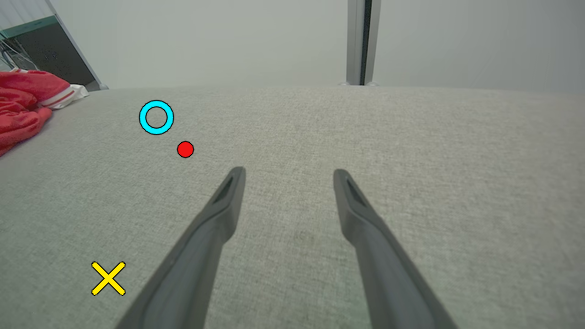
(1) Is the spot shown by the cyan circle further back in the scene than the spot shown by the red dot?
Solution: Yes.
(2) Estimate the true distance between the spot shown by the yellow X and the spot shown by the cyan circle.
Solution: The direct distance between the spot shown by the yellow X and the spot shown by the cyan circle works out to 20.9 cm.
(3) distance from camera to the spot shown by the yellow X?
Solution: The z-distance from the camera to the spot shown by the yellow X is 12.5 cm.
